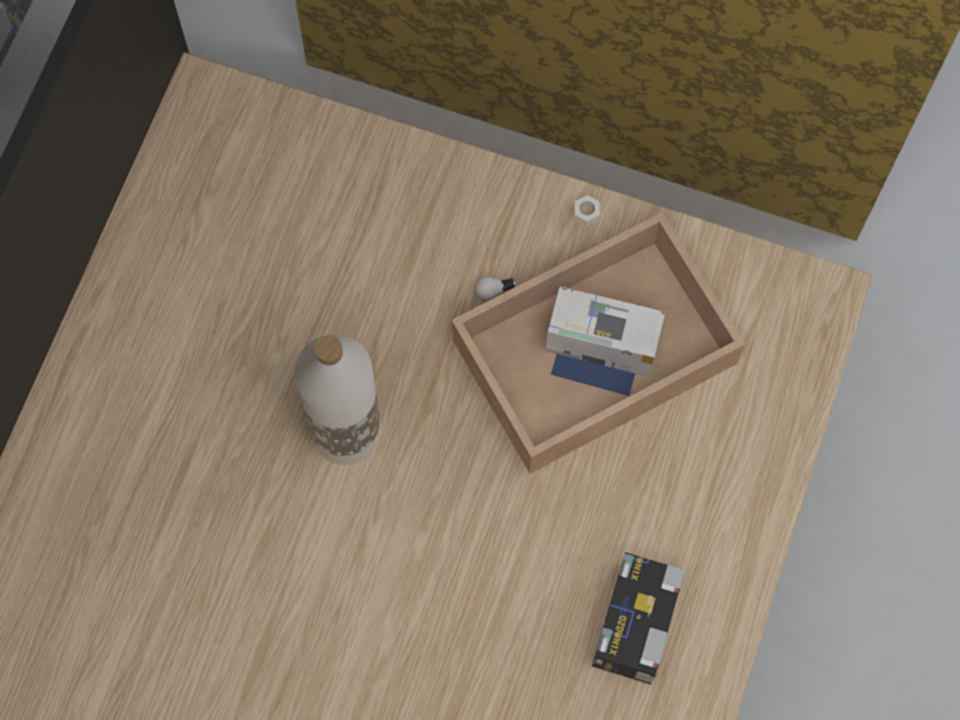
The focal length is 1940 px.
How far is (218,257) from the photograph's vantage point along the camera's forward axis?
8.152ft

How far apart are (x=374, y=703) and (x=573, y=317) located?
1.722ft

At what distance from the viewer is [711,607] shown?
7.672 feet

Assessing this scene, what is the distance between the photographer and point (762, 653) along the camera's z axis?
3003 mm

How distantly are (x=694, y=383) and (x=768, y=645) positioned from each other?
74.5 cm

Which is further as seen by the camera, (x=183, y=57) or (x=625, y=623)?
(x=183, y=57)

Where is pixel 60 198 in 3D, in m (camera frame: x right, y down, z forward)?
(-0.499, -0.192, 2.303)

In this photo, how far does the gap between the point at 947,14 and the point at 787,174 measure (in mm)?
603

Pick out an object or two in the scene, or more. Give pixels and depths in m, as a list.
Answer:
- box (638,618): 2.267 m

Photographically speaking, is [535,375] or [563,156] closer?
[535,375]

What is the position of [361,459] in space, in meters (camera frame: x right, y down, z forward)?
(-0.146, 0.123, 2.390)

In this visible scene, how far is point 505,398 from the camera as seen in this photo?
7.694 ft

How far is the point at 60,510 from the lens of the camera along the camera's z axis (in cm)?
237.5

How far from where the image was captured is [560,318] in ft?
7.796

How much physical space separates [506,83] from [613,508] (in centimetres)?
99.5

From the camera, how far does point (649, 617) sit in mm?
2267

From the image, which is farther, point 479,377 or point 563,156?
point 563,156

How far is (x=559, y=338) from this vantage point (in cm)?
238.3
